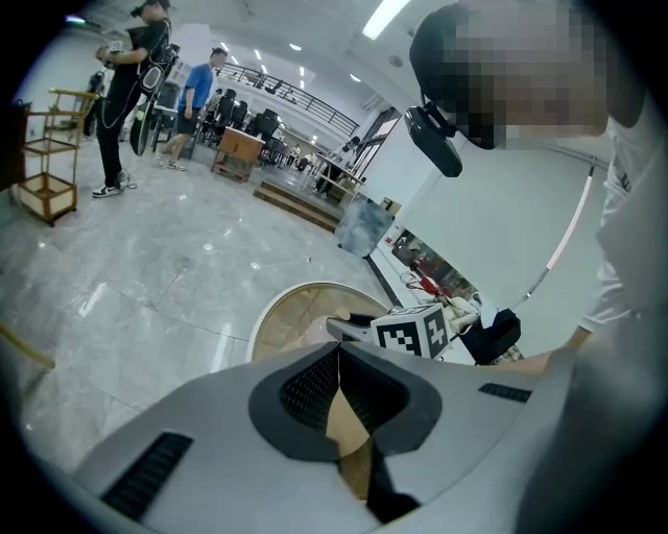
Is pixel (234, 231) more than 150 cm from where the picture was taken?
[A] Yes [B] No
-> B
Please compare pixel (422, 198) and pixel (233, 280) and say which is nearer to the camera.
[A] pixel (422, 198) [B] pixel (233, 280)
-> B
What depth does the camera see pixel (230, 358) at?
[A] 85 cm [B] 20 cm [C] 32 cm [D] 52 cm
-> D
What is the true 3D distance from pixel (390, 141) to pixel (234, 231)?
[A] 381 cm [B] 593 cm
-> A
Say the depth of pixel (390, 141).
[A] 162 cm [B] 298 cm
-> B
